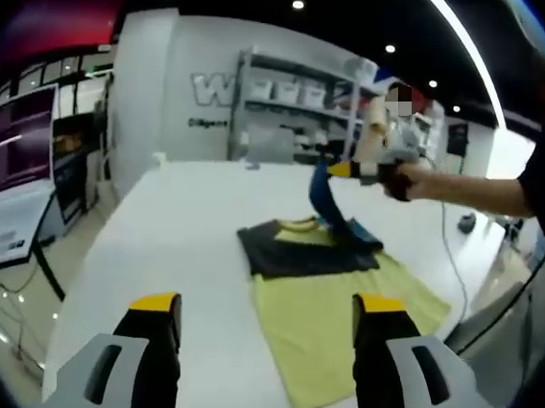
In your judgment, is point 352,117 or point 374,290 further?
point 352,117

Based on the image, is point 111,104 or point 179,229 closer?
point 179,229

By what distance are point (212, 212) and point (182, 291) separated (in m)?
0.296

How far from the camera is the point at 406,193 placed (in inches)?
12.78

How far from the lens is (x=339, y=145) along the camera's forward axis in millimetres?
2817

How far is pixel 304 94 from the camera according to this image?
220.3cm

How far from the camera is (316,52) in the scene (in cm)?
251.3

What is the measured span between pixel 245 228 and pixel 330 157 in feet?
7.755

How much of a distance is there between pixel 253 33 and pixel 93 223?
315.9 centimetres

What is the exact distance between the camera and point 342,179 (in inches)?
44.08

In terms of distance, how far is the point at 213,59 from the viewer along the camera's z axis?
215.5 cm

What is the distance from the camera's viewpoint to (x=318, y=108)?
7.493 feet

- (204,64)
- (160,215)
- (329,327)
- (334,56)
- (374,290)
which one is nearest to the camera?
(329,327)

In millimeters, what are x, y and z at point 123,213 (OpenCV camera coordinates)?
(-418, 24, 462)

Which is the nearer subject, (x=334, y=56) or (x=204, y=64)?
(x=204, y=64)

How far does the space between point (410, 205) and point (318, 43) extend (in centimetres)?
300.7

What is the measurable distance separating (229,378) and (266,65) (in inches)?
114.90

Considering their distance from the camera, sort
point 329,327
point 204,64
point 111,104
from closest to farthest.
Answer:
point 329,327, point 111,104, point 204,64

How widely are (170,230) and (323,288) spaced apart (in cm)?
35.7

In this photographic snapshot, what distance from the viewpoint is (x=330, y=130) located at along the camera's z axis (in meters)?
3.164

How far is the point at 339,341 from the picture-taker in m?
0.231

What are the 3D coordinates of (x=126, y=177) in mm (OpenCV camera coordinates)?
(-1862, -346, 2108)

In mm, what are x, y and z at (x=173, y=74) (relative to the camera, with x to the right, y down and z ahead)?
(-1277, -1707, 2036)
